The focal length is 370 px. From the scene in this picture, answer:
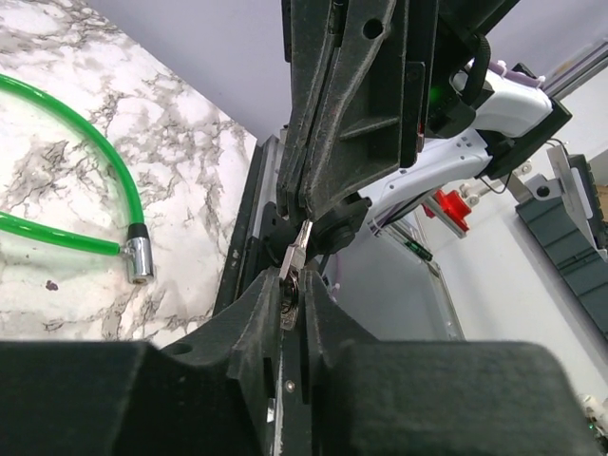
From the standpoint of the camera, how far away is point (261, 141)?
72.2 centimetres

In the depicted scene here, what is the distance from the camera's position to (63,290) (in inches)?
11.60

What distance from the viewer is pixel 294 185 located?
0.424ft

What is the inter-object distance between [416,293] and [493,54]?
1.568ft

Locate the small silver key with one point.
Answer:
(294, 268)

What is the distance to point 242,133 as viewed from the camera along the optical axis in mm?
669

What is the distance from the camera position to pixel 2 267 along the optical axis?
10.75 inches

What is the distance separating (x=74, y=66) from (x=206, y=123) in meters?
0.196

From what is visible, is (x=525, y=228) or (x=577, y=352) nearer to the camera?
(x=577, y=352)

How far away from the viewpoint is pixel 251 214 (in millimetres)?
542

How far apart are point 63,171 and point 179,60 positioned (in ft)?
1.182

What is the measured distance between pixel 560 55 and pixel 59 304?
0.795 meters

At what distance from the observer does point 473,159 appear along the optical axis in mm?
469

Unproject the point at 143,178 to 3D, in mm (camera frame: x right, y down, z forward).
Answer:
(-190, -63, 431)

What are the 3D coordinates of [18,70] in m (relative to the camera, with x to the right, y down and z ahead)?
(-0.306, -0.171, 0.390)

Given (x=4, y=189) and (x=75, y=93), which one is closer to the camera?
(x=4, y=189)

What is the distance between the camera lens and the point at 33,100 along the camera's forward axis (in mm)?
380

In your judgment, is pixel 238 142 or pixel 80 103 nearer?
pixel 80 103
